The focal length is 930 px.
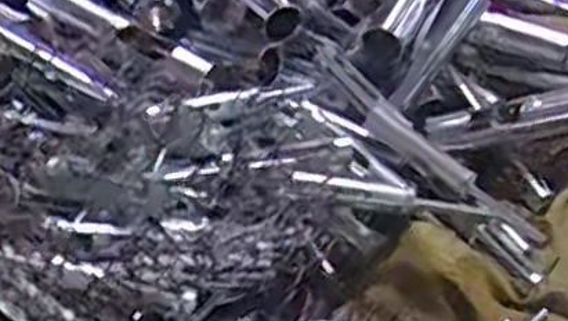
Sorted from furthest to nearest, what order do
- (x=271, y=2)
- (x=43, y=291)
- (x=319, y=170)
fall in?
(x=271, y=2)
(x=319, y=170)
(x=43, y=291)

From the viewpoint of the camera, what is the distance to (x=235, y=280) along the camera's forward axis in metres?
0.51

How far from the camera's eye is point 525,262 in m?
0.55

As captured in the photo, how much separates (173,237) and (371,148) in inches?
5.37

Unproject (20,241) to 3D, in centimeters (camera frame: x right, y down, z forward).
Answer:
(-13.5, 4.2, 50.6)

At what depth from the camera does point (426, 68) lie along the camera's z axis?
61.5 cm

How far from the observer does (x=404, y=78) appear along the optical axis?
615 mm

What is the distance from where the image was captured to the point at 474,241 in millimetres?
558

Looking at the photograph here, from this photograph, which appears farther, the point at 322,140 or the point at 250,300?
the point at 322,140

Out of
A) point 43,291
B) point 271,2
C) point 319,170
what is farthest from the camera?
point 271,2

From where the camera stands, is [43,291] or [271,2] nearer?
[43,291]

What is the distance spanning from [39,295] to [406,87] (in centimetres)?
26.5

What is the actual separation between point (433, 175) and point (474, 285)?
7.6 centimetres

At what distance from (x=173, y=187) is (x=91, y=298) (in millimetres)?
79

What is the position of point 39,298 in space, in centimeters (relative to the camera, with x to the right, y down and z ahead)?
(-12.2, 6.9, 49.4)

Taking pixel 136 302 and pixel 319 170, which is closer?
pixel 136 302

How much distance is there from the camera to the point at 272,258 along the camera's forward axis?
1.690ft

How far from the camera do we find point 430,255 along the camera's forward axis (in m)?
0.53

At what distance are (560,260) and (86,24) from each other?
32.2 centimetres

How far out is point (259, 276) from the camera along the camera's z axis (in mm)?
510

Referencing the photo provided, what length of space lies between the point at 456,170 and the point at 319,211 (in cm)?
9.0

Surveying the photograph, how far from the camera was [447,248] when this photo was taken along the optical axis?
0.54 m

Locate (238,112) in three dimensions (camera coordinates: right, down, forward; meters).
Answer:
(-0.027, -0.029, 0.564)
